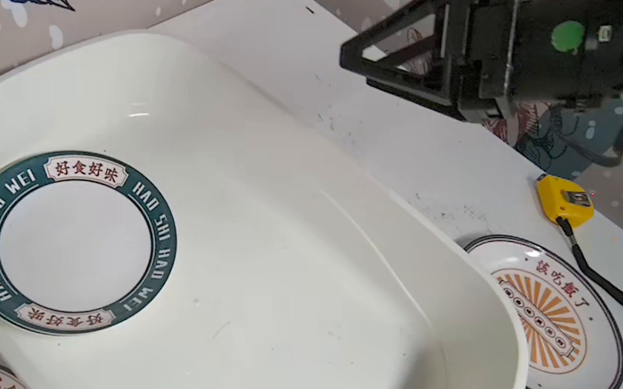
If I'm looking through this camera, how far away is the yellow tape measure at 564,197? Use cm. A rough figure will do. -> It's 70 cm away.
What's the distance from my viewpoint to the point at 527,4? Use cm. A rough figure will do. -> Looks like 34 cm.
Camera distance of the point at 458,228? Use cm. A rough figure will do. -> I'd estimate 63 cm.
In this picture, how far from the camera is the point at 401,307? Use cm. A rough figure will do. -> Depth: 51 cm.
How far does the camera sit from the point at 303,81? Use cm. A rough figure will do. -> Maybe 70 cm.
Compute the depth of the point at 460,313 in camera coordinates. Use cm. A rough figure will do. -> It's about 48 cm away.
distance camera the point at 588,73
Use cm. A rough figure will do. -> I'd say 33 cm.
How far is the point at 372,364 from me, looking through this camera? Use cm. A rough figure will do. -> About 47 cm from the camera.
